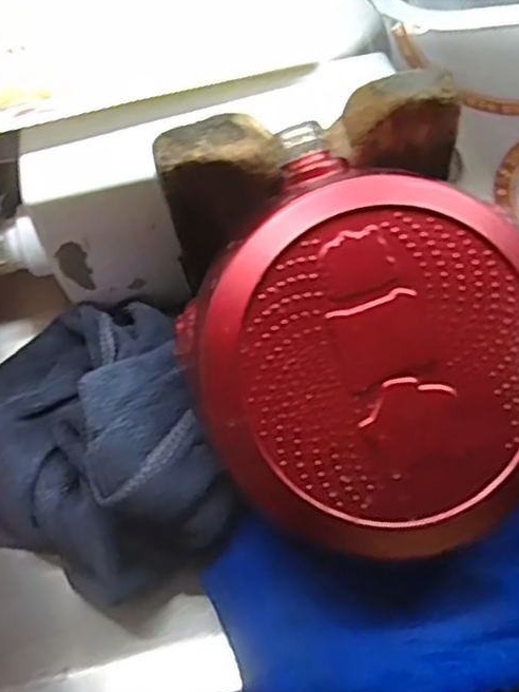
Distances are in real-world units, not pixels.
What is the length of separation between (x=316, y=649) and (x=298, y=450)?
0.082 m

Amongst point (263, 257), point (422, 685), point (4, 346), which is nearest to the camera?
point (263, 257)

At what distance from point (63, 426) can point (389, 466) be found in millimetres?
149

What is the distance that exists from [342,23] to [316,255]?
186 mm

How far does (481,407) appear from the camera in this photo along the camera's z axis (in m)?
0.260

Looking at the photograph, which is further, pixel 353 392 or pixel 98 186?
pixel 98 186

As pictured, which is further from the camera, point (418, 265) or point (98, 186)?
point (98, 186)

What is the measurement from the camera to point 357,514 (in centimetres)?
25.9

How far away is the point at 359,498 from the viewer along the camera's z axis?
10.14 inches

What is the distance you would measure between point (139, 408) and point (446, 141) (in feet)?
0.536

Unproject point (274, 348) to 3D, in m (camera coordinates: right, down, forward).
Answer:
(0.006, -0.001, 0.252)

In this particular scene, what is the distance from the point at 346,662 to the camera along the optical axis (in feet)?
0.944

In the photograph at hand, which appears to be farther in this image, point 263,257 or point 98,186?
point 98,186

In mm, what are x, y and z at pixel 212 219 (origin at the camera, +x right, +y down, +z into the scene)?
(-19, -54, 300)

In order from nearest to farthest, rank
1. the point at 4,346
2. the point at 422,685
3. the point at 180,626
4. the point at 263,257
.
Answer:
the point at 263,257, the point at 422,685, the point at 180,626, the point at 4,346

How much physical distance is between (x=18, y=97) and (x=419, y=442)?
0.274m

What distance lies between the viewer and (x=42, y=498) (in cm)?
32.9

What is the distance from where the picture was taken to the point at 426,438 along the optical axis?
10.22 inches

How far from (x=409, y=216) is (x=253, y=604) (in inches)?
6.38

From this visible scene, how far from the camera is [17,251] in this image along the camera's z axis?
33.7cm

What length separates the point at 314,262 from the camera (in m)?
0.252

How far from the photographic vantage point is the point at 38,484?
332 mm

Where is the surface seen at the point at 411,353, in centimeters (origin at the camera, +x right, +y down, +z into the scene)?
(5.4, 0.1, 25.7)
